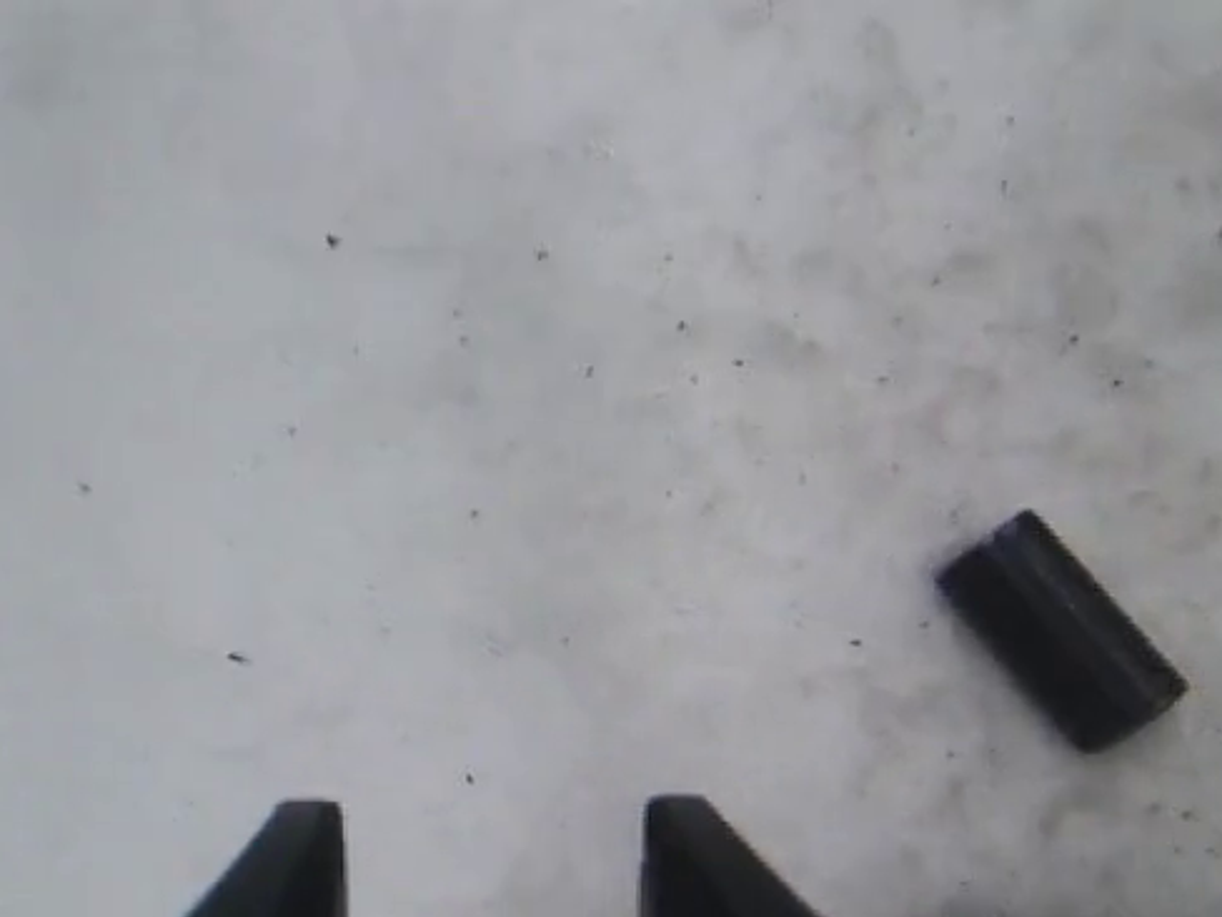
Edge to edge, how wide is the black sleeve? Around 1.8 centimetres, I'd say.
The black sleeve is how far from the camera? Close to 17.6 centimetres.
